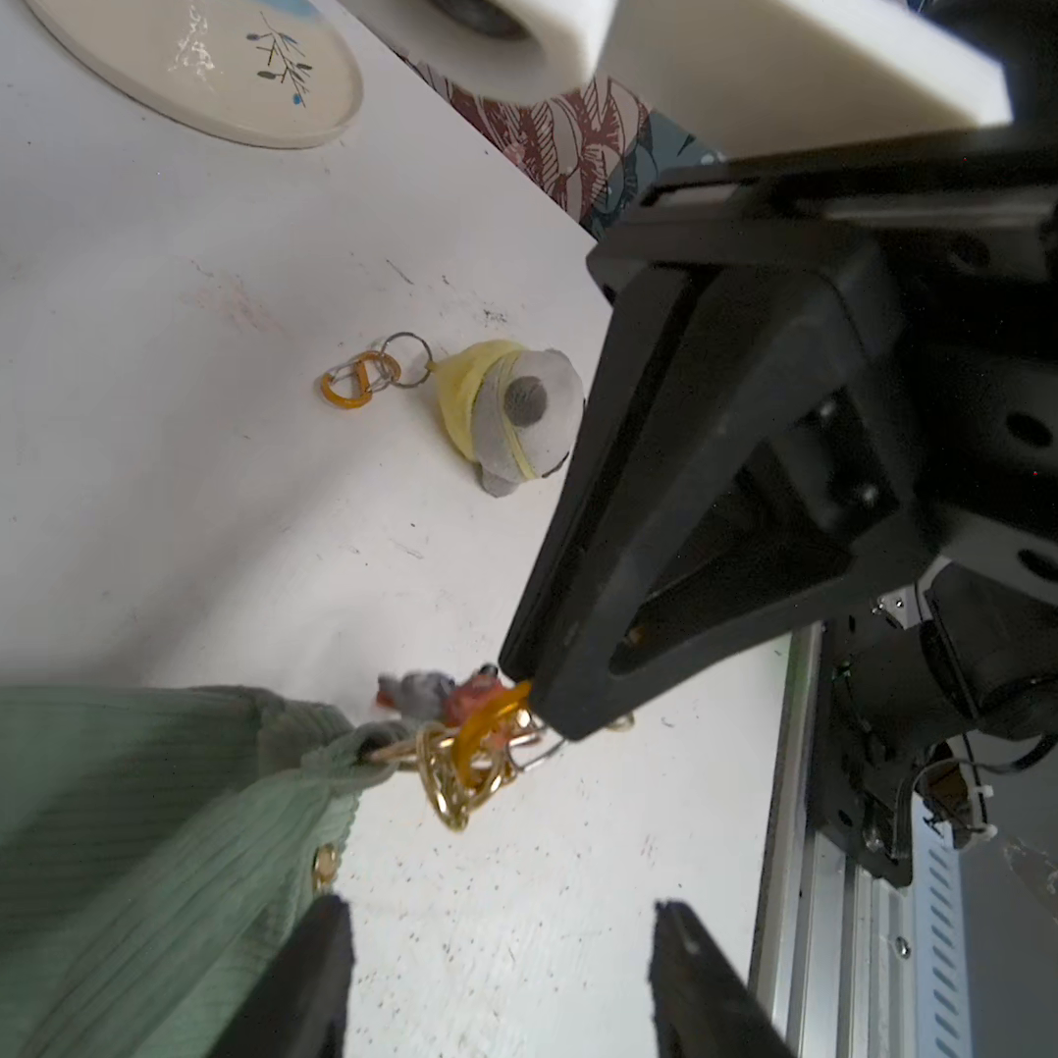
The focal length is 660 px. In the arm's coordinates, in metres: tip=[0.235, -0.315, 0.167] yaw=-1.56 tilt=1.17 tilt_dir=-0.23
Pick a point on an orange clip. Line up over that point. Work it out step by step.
Orange clip: at (365, 358)
Where the gripper would land: (270, 1007)
Error right in the image ≈ -0.008 m, ignoring height (the point only appears right of the landing spot because of the viewpoint)
Error up in the image ≈ 0.275 m
Image right, in the arm's axes = (cos(yaw), sin(yaw)) = (cos(-1.56), sin(-1.56)) = (0.011, -1.000)
Image up, in the arm's axes = (-sin(yaw), cos(yaw)) = (1.000, 0.011)
Move = error right × image right + error up × image up = -0.008 × (0.011, -1.000) + 0.275 × (1.000, 0.011) = (0.275, 0.011) m
Goal = tip + move = (0.235, -0.315) + (0.275, 0.011) = (0.510, -0.304) m
Length of the move = √(0.275² + 0.011²) = 0.275 m
Lined up already (within 0.02 m)? 0.275 ≥ 0.02, so no
